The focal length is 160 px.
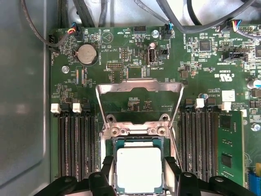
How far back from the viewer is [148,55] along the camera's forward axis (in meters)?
0.16

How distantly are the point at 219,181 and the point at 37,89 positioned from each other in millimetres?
163

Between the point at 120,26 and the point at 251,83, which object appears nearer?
the point at 251,83

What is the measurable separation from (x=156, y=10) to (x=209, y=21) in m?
0.06

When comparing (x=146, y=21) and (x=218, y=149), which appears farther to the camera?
(x=146, y=21)

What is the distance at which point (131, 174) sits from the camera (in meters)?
0.15

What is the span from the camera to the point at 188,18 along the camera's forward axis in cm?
18.1

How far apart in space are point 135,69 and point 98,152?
0.09 meters

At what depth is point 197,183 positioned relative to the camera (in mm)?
93

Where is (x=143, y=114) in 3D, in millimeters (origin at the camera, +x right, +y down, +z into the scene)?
(14, 15, 166)

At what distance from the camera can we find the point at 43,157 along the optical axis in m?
0.16

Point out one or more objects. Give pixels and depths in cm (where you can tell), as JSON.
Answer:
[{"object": "cpu cover", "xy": [140, 86]}, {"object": "green memory stick", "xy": [230, 143], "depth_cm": 14.1}, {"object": "round battery", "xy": [86, 53], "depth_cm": 16.3}]

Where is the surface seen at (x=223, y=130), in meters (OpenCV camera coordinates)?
(0.087, 0.028, 0.149)

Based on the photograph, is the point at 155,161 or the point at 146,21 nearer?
the point at 155,161

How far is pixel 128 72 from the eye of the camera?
168 millimetres

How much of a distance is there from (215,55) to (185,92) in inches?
1.97

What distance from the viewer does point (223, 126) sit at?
0.490 ft

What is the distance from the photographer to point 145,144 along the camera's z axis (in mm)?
158
